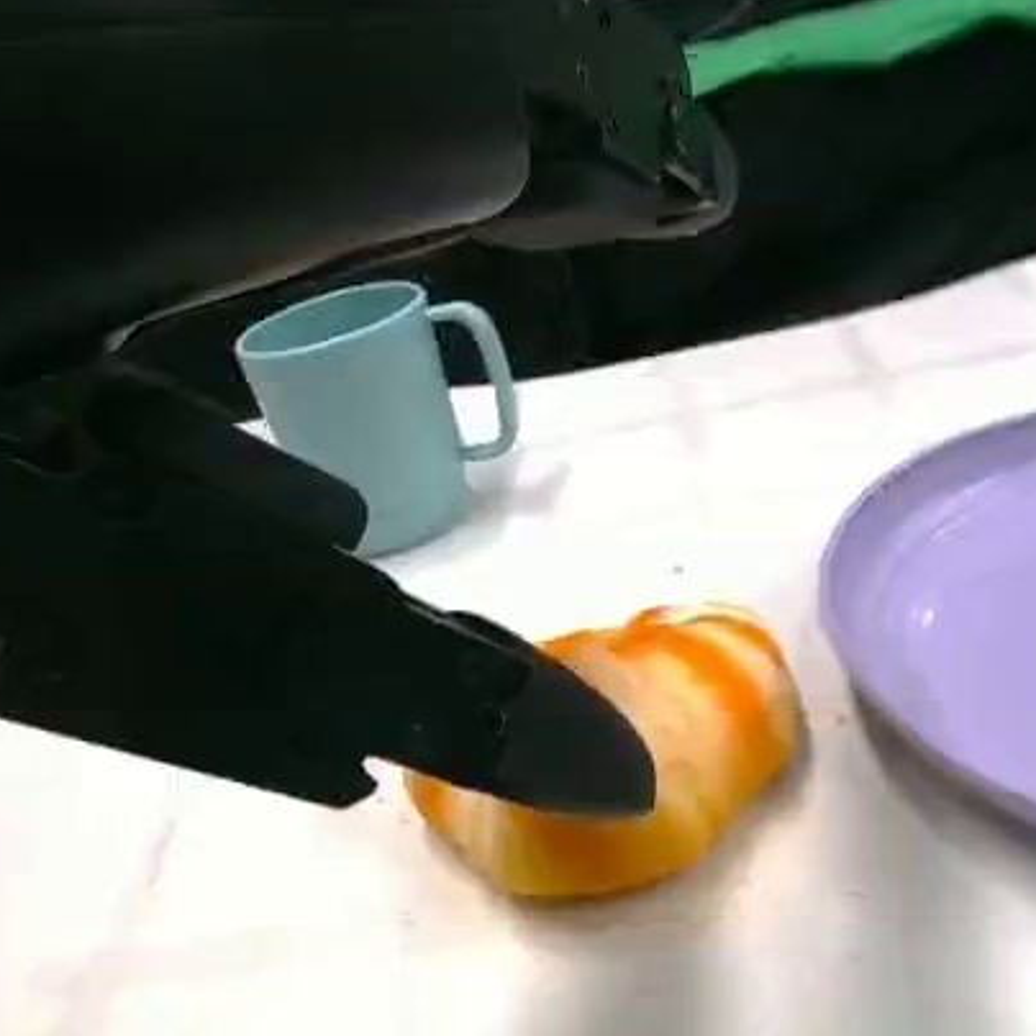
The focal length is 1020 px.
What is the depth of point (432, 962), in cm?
23.8
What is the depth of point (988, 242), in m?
0.667
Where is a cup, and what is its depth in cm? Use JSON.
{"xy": [342, 367], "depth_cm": 37.7}
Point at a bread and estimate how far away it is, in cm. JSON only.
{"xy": [696, 675], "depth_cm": 24.9}
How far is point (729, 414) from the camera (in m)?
0.454
